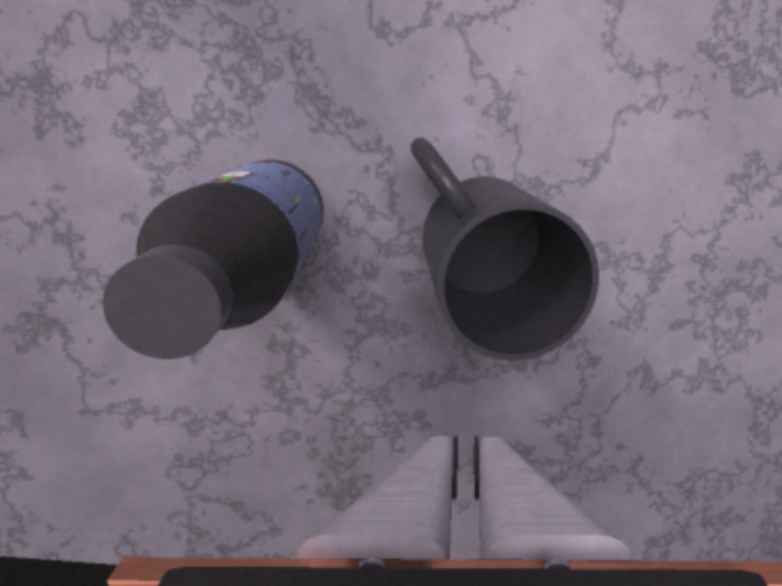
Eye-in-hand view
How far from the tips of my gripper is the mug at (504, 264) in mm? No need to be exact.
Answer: 193 mm
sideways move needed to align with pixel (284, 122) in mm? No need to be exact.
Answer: 98 mm left
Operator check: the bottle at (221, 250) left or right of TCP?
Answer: left
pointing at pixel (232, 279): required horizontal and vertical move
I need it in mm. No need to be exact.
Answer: 72 mm left and 33 mm up
